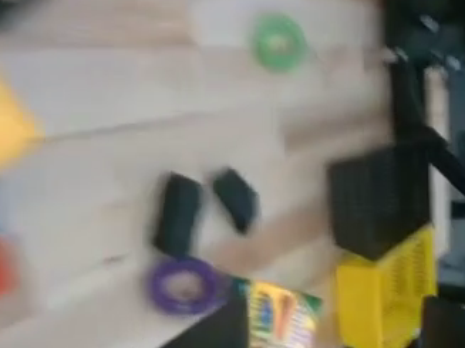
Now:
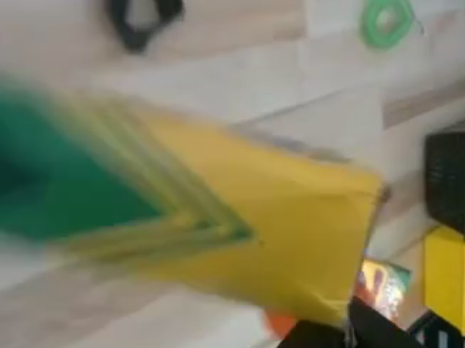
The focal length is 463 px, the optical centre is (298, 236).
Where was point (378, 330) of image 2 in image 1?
on the gripper
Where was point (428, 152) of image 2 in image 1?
[331, 181]
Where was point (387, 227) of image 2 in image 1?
[294, 255]
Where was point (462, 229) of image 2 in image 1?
[369, 254]
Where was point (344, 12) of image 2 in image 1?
[236, 29]
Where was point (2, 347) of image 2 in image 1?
out of view
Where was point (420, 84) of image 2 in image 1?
[318, 111]
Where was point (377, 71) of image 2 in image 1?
[274, 92]
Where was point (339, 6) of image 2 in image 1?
[230, 22]
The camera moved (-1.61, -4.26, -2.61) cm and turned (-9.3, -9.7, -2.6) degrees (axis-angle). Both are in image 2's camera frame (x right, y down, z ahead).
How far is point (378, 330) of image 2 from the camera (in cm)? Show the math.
In image 1: it moves with the camera, so can't triangulate
Estimated depth ≈ 8.6 cm
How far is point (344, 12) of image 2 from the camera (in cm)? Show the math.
In image 1: (236, 29)
Lens distortion: small
With the camera's turn undone = (236, 29) rotated by (9.3, 9.7, 2.6) degrees = (325, -68)
Shift in y = -68 - 12 = -80 px
Pixels from centre = -68 - 236 = -304 px
Depth = (focal length * move down - pixels from centre * move ahead) / shift = (463 * (-4.26) - (-304) * (-2.61)) / (-80) = (-1972.38 - 793.44) / (-80) = -2765.82 / (-80) = 34.6 cm
